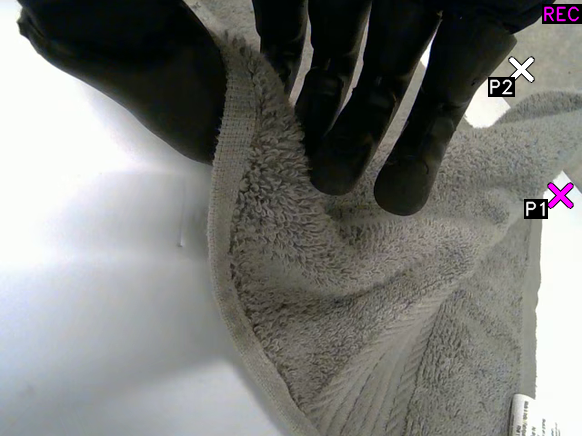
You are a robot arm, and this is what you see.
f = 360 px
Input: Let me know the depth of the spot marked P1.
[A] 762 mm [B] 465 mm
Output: B
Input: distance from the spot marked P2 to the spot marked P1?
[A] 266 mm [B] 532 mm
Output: A
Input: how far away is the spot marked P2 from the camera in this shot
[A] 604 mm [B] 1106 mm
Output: A
